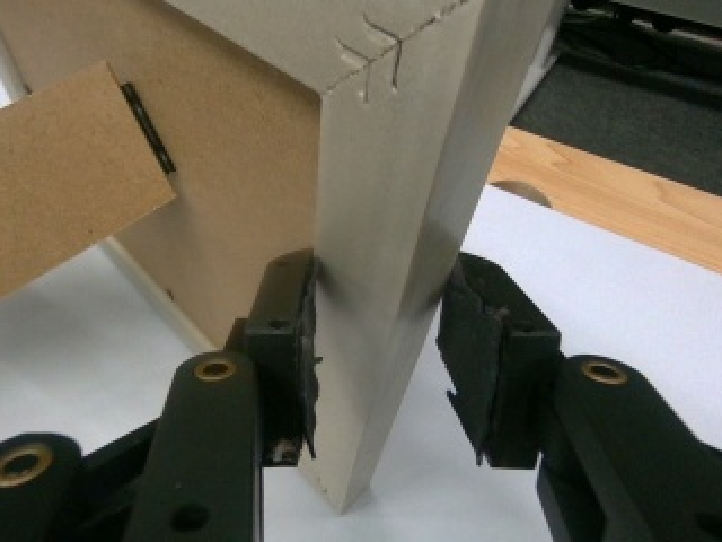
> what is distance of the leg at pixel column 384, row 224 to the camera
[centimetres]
The range from the camera to the leg at pixel column 384, row 224 is 8.0 cm.
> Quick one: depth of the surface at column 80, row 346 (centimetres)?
The estimated depth of the surface at column 80, row 346 from the camera is 24.0 cm.
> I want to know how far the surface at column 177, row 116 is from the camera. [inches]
From the lens, the surface at column 177, row 116 is about 6.3 in away.
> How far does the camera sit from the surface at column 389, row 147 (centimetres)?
The surface at column 389, row 147 appears at a camera distance of 7.2 cm.
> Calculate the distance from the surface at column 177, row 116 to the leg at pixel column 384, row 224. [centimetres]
The distance from the surface at column 177, row 116 to the leg at pixel column 384, row 224 is 11.3 cm.
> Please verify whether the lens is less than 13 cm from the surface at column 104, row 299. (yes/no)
No.
